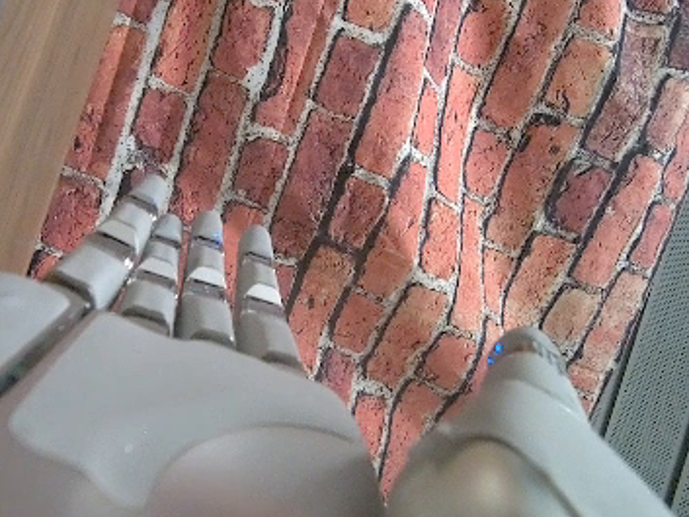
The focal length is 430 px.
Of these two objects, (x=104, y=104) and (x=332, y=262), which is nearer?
(x=104, y=104)

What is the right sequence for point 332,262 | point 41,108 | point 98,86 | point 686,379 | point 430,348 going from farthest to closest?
point 686,379
point 430,348
point 332,262
point 98,86
point 41,108

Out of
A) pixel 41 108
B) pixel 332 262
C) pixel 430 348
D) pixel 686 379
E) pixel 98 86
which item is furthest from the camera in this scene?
pixel 686 379

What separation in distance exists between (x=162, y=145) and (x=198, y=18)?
0.151 m

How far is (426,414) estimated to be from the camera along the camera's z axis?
726 mm

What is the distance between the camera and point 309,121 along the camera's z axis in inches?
21.35

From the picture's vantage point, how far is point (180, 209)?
548 mm

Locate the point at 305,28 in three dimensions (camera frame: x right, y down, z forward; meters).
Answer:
(-0.050, -0.260, 0.524)

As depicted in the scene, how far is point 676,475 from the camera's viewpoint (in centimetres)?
132.0

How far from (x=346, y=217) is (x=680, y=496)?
1.229 meters

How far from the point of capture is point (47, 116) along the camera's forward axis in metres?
0.349

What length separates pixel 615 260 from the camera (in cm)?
73.9

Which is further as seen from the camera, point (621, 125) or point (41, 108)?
point (621, 125)

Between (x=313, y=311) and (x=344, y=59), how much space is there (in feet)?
1.043

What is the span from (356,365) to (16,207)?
49.9 centimetres

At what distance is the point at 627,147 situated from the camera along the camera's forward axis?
0.688m

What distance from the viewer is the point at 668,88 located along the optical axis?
2.237ft

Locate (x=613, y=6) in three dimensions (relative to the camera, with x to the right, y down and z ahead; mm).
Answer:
(347, -312, 663)

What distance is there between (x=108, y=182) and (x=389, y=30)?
1.280ft

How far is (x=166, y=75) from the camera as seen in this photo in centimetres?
50.6

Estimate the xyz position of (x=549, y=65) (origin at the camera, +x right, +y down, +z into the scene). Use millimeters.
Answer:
(269, -246, 663)

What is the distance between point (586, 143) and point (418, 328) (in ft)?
1.083

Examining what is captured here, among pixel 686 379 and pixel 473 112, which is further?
pixel 686 379
